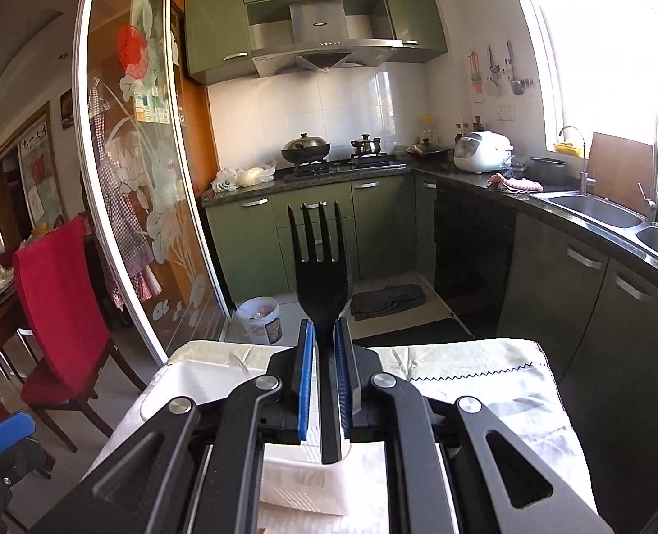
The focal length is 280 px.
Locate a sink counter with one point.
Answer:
[592, 208]

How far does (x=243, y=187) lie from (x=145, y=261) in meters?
0.948

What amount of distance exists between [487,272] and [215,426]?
46.09 inches

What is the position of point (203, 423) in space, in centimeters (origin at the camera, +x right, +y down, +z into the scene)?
(-3.6, 4.6, 6.5)

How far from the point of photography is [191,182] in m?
1.427

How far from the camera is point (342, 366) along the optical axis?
0.294 ft

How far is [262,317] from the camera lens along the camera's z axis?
5.100 feet

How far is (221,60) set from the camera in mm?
1257

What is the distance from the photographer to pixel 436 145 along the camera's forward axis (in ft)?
5.473

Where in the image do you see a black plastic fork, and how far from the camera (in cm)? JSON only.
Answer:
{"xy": [322, 286], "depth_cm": 13.0}

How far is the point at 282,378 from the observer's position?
85mm

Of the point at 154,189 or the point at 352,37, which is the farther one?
the point at 352,37

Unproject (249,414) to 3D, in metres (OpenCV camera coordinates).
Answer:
(-0.021, 0.039, 0.064)

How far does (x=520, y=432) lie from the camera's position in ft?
0.701

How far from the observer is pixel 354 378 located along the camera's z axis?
0.081 m

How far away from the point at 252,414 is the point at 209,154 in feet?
6.583

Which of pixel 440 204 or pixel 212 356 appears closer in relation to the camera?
pixel 212 356

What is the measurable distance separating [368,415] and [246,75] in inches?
86.66
